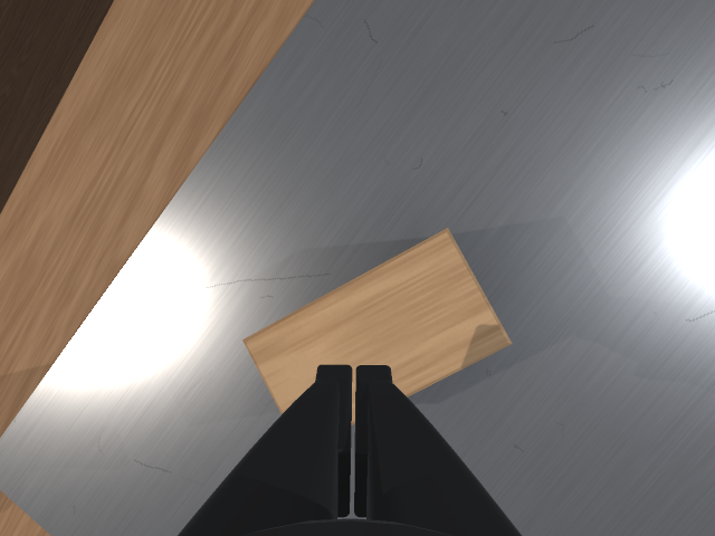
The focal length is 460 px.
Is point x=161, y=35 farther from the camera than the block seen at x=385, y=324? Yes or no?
Yes
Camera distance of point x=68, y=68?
96.3 cm
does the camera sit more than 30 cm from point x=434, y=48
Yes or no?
No
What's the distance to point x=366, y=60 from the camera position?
21.2 cm
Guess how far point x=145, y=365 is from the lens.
22.6 cm
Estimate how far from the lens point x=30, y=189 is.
23.3 cm
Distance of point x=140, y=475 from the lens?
22.7 cm
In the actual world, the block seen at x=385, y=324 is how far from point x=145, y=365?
13.5 cm
